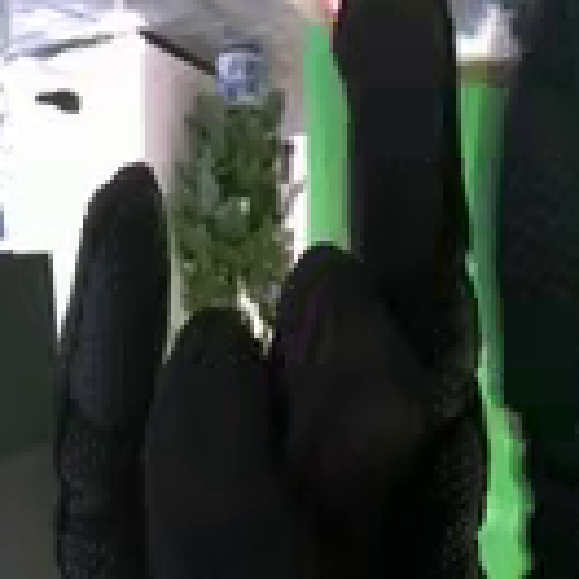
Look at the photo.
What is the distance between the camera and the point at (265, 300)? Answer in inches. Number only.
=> 124.2
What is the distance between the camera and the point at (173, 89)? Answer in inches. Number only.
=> 118.2
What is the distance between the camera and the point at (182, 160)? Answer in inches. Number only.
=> 121.5
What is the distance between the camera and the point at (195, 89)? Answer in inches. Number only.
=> 123.2
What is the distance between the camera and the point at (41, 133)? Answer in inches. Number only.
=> 109.7
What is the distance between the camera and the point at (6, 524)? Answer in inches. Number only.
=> 24.6
